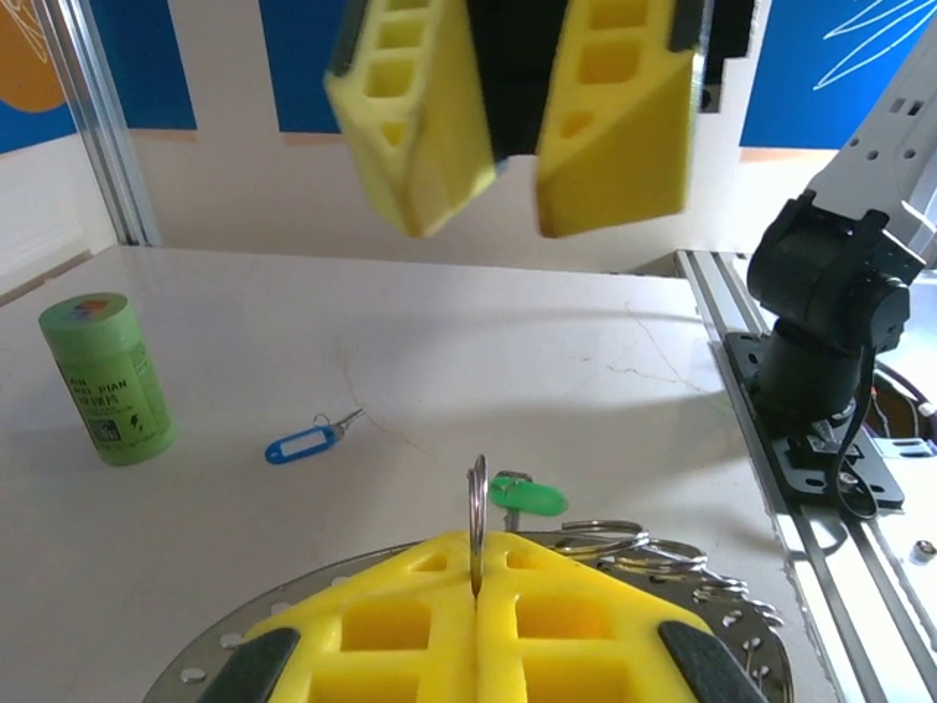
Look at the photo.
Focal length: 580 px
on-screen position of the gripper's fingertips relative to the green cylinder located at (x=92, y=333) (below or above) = Below
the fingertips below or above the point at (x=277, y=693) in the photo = Above
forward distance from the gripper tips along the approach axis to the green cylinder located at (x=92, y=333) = 238 millimetres
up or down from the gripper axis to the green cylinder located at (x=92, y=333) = Down
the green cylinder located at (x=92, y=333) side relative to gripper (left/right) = Left
